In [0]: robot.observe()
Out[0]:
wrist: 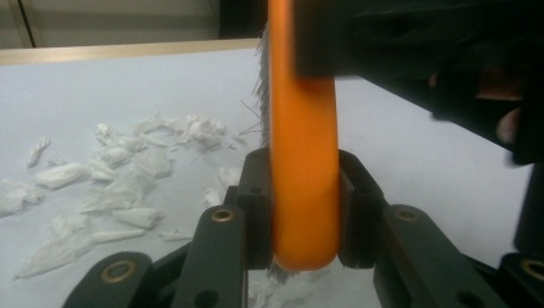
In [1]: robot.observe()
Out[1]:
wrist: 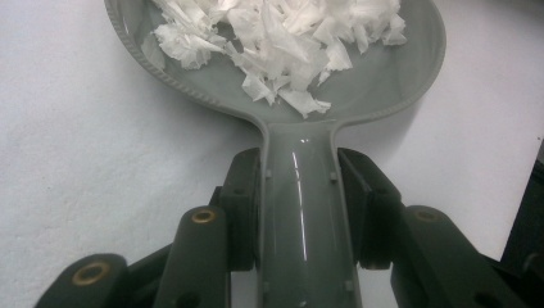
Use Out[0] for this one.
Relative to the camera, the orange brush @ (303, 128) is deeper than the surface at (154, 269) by 0.024 m.
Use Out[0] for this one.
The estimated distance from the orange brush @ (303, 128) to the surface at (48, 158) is 0.214 m.
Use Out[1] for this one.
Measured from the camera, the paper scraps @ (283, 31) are 0.149 m away.
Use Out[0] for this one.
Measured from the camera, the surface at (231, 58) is 0.445 m away.
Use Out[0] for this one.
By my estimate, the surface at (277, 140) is 0.086 m from the camera.
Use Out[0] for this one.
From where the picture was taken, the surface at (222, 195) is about 0.212 m away.
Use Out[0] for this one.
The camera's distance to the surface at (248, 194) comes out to 0.076 m.
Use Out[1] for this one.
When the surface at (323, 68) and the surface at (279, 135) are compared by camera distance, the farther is the surface at (323, 68).
